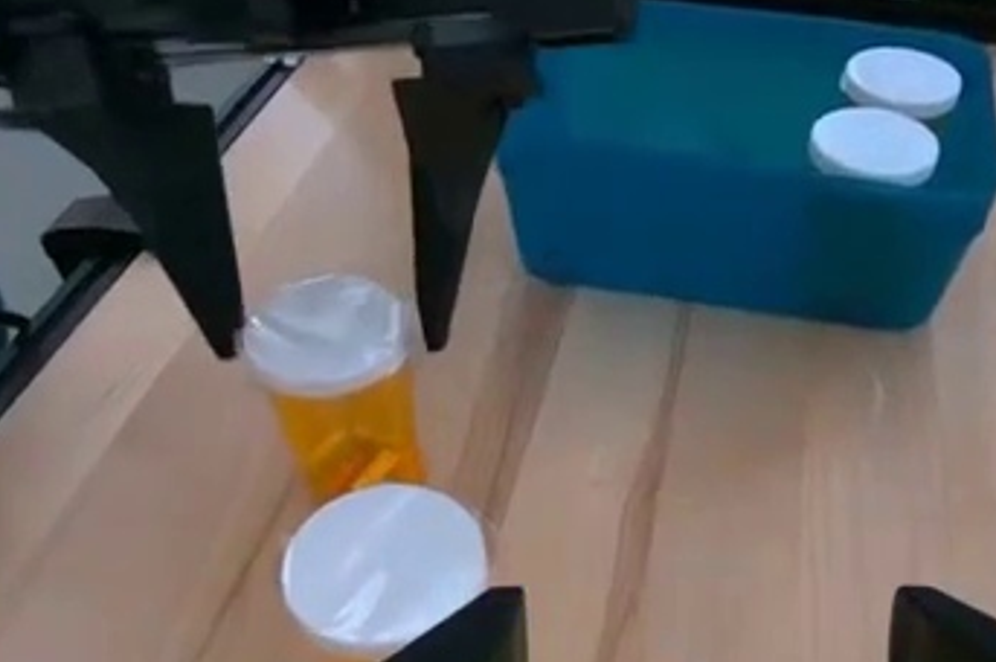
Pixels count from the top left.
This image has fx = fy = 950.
Which is closer: the pale round cap at column 326, row 335, the white cap at column 384, row 556? Use a full sentence.
=> The nearer to the camera, of the pale round cap at column 326, row 335 and the white cap at column 384, row 556, is the white cap.
Would the pale round cap at column 326, row 335 make it through a 0.94 inches-wide passage? True or false?
=> false
If I drew a straight line from the white cap at column 384, row 556 to the pale round cap at column 326, row 335, how long would it be? Measure in inches. Use a full sentence.
=> The estimated distance from the pale round cap at column 326, row 335 to the white cap at column 384, row 556 is 3.2 inches.
